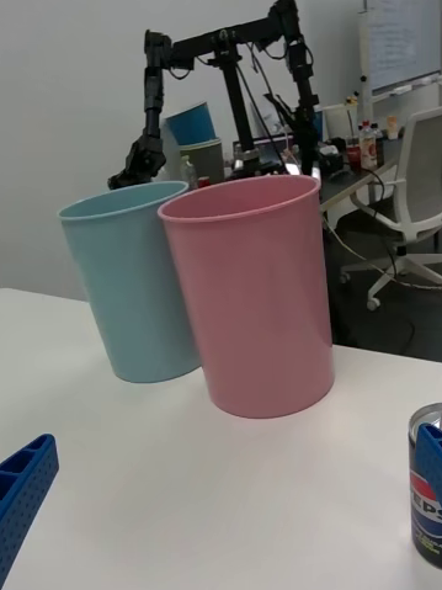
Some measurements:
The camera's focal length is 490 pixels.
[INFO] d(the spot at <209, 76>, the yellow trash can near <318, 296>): Yellow trash can not found
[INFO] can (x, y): <430, 517>
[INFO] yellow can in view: No
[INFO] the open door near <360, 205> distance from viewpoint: Not found
